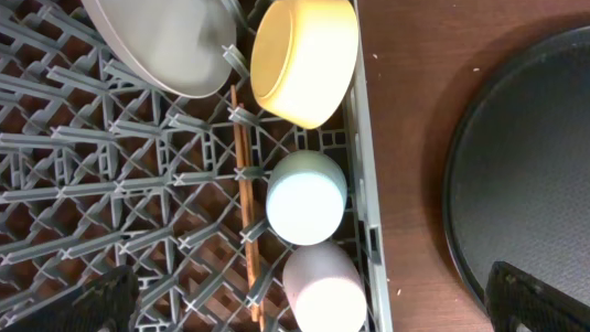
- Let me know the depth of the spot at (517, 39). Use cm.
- Somewhere near 37.0 centimetres.
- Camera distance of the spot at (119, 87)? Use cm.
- It's roughly 39.0 centimetres from the lens.
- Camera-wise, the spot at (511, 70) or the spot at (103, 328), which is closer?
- Looks like the spot at (103, 328).
